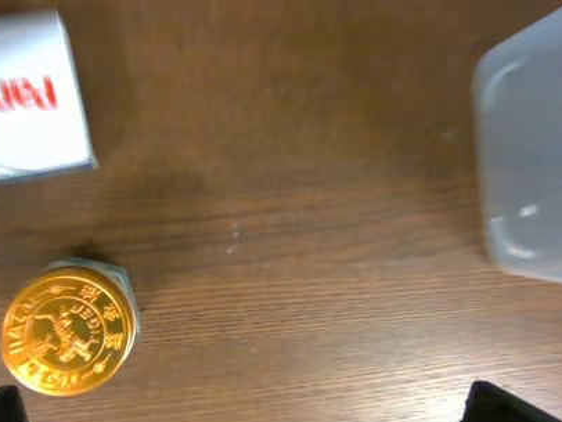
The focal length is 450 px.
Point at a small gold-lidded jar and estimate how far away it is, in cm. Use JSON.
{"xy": [71, 327], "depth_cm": 13.7}
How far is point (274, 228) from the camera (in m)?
0.205
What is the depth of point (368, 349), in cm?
21.8
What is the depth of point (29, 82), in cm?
15.4
